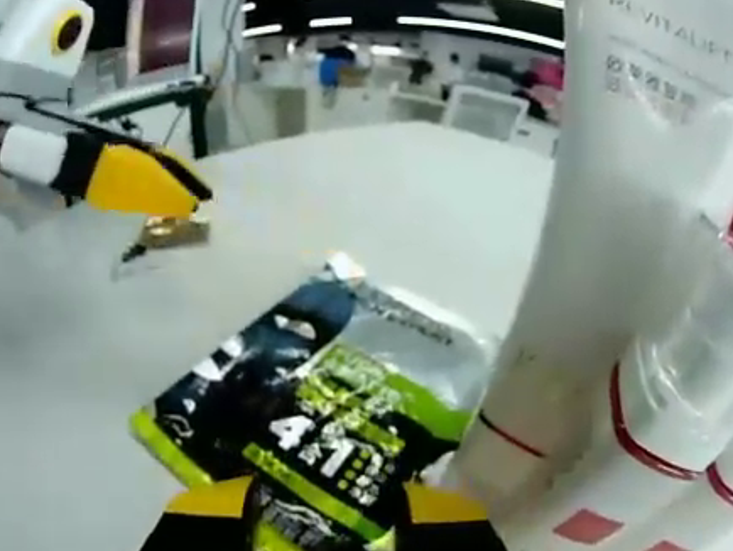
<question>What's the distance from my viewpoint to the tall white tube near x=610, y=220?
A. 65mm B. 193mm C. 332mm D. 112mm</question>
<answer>A</answer>
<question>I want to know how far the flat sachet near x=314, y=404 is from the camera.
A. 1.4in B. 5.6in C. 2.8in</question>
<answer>B</answer>
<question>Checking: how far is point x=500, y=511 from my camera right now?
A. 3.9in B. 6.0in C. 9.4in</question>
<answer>A</answer>
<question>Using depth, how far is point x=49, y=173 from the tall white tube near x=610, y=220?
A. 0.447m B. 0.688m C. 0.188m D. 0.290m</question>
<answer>C</answer>
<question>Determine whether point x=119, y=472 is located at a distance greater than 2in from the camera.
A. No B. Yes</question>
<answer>B</answer>
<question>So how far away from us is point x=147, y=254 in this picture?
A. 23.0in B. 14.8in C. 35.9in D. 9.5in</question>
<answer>D</answer>
